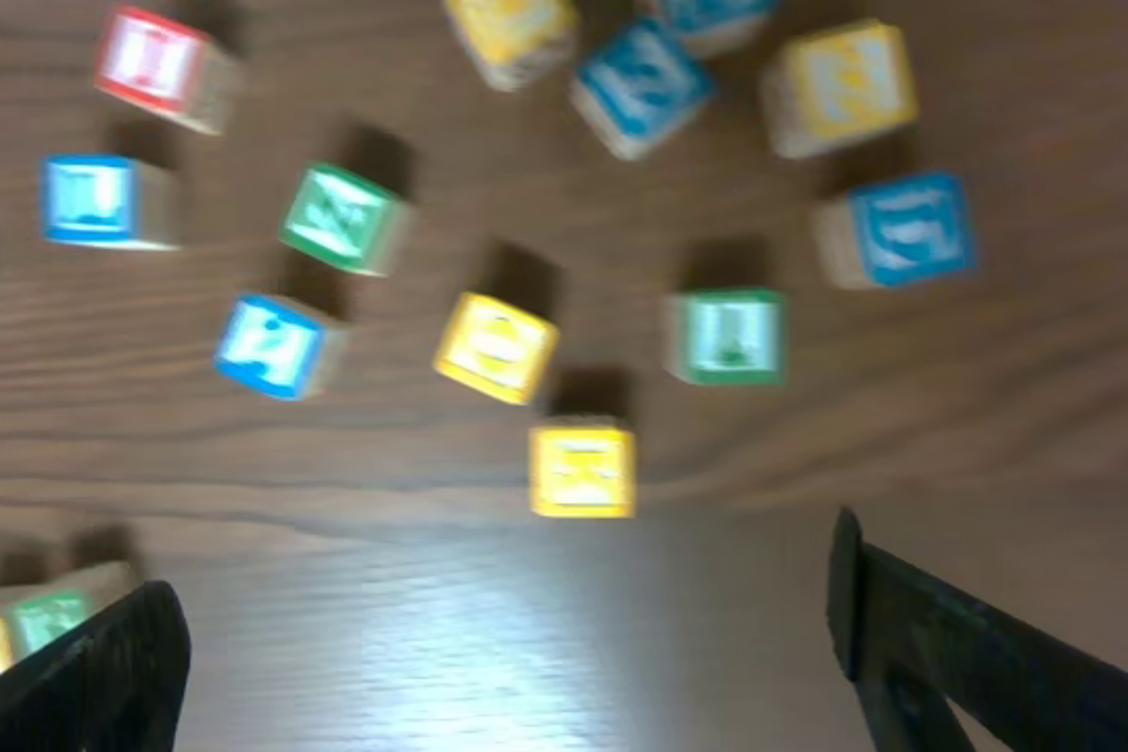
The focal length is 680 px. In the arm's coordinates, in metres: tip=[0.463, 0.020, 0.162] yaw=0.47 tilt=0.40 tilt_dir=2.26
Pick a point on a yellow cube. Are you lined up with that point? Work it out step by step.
Yellow cube: at (581, 452)
Where the gripper would land: (530, 445)
Error right in the picture ≈ 0.018 m
Error up in the picture ≈ 0.003 m
Picture right, in the arm's axes = (cos(yaw), sin(yaw)) = (cos(0.47), sin(0.47)) = (0.892, 0.453)
Picture up, in the arm's axes = (-sin(yaw), cos(yaw)) = (-0.453, 0.892)
Move = error right * picture right + error up * picture up = 0.018 * (0.892, 0.453) + 0.003 * (-0.453, 0.892) = (0.015, 0.011) m
Goal = tip + move = (0.463, 0.020) + (0.015, 0.011) = (0.478, 0.031) m
Distance to move = sqrt(0.015^2 + 0.011^2) = 0.019 m
Lined up (within 0.02 m)? 0.019 < 0.02, so yes
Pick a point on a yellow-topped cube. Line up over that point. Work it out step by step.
Yellow-topped cube: at (498, 345)
Where the gripper would land: (530, 445)
Error right in the picture ≈ -0.010 m
Error up in the picture ≈ 0.039 m
Picture right, in the arm's axes = (cos(yaw), sin(yaw)) = (cos(0.47), sin(0.47)) = (0.892, 0.453)
Picture up, in the arm's axes = (-sin(yaw), cos(yaw)) = (-0.453, 0.892)
Move = error right * picture right + error up * picture up = -0.010 * (0.892, 0.453) + 0.039 * (-0.453, 0.892) = (-0.027, 0.030) m
Goal = tip + move = (0.463, 0.020) + (-0.027, 0.030) = (0.436, 0.050) m
Distance to move = sqrt((-0.027)^2 + 0.030^2) = 0.040 m
Lined up before the move (within 0.02 m)? 0.040 >= 0.02, so no
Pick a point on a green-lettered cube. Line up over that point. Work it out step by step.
Green-lettered cube: at (349, 216)
Where the gripper would land: (530, 445)
Error right in the picture ≈ -0.061 m
Error up in the picture ≈ 0.083 m
Picture right, in the arm's axes = (cos(yaw), sin(yaw)) = (cos(0.47), sin(0.47)) = (0.892, 0.453)
Picture up, in the arm's axes = (-sin(yaw), cos(yaw)) = (-0.453, 0.892)
Move = error right * picture right + error up * picture up = -0.061 * (0.892, 0.453) + 0.083 * (-0.453, 0.892) = (-0.092, 0.046) m
Goal = tip + move = (0.463, 0.020) + (-0.092, 0.046) = (0.371, 0.066) m
Distance to move = sqrt((-0.092)^2 + 0.046^2) = 0.103 m
Lined up before the move (within 0.02 m)? 0.103 >= 0.02, so no
